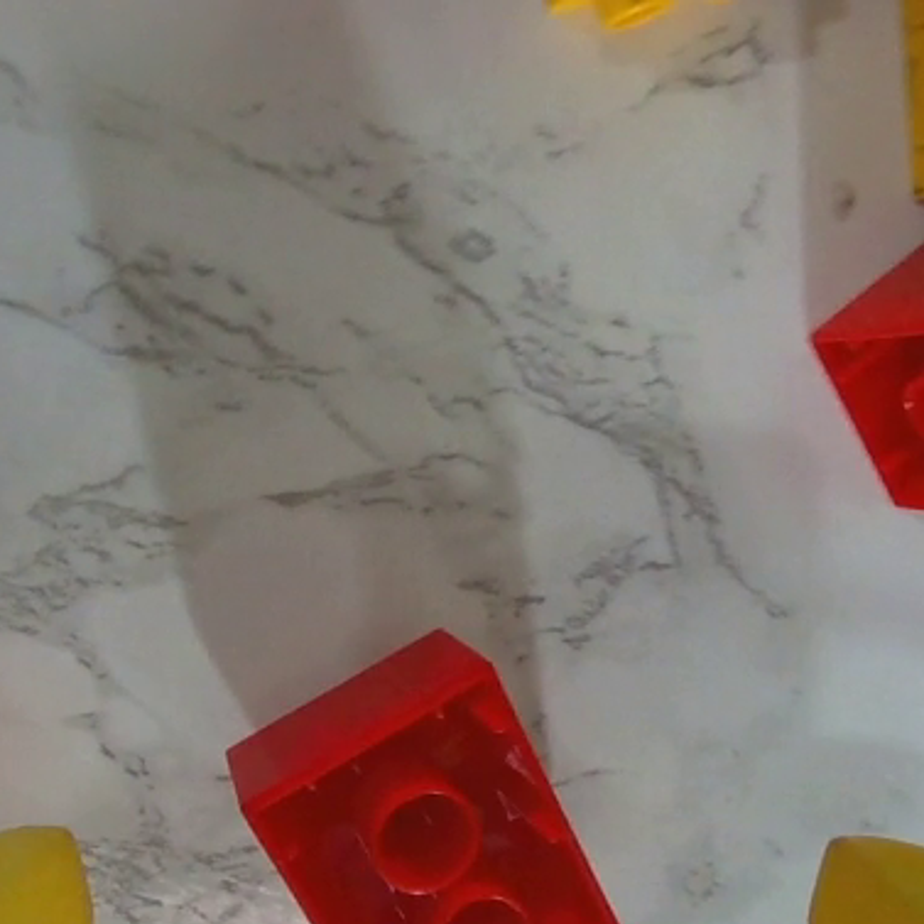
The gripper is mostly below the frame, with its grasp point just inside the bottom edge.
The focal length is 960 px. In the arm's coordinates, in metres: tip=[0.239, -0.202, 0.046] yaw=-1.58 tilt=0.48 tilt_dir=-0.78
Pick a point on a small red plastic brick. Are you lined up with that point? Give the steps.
Small red plastic brick: pixel (432, 863)
Going straight down, the gripper lands at: (404, 821)
Offset right in the image ≈ 0.004 m
Offset up in the image ≈ -0.006 m
Image right, in the arm's axes = (cos(yaw), sin(yaw)) = (cos(-1.58), sin(-1.58)) = (-0.009, -1.000)
Image up, in the arm's axes = (-sin(yaw), cos(yaw)) = (1.000, -0.009)
Move = offset right × image right + offset up × image up = 0.004 × (-0.009, -1.000) + (-0.006) × (1.000, -0.009) = (-0.006, -0.004) m
New position = tip + move = (0.239, -0.202) + (-0.006, -0.004) = (0.233, -0.206) m
Distance to move = √((-0.006)² + (-0.004)²) = 0.007 m
Lined up (within 0.02 m)? 0.007 < 0.02, so yes
